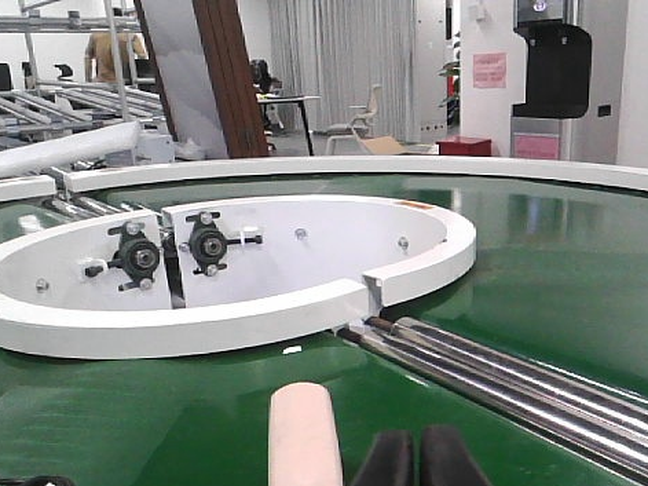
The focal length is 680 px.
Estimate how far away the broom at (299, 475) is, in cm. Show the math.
Physical size ≈ 3.9 cm
Edge pixels: (268, 475), (343, 475)
Size in the image = 343 − 268 = 75 px
Depth = focal length × physical size / size in the image = 680 × 3.9 / 75 = 35.4 cm
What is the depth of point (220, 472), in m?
0.45
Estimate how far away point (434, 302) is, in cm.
77.0
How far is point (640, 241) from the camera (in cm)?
98.1
